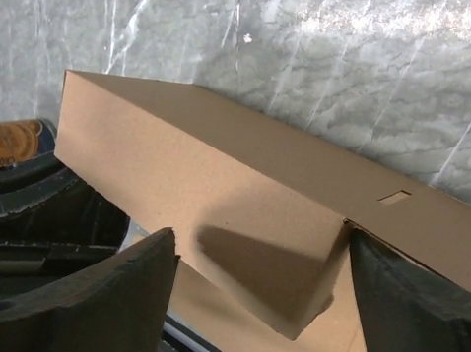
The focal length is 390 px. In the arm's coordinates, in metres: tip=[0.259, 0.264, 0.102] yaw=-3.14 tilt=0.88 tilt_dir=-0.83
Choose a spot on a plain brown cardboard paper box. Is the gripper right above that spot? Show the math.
Plain brown cardboard paper box: pixel (262, 200)
Going straight down, the gripper lands at: (261, 238)
Error right in the image ≈ 0.004 m
Error up in the image ≈ 0.018 m
Image right, in the arm's axes = (cos(yaw), sin(yaw)) = (cos(-3.14), sin(-3.14)) = (-1.000, -0.002)
Image up, in the arm's axes = (-sin(yaw), cos(yaw)) = (0.002, -1.000)
Move = error right × image right + error up × image up = 0.004 × (-1.000, -0.002) + 0.018 × (0.002, -1.000) = (-0.004, -0.018) m
Target = tip + move = (0.259, 0.264) + (-0.004, -0.018) = (0.255, 0.246) m
Distance to move = √((-0.004)² + (-0.018)²) = 0.018 m
Lined up (within 0.02 m)? 0.018 < 0.02, so yes
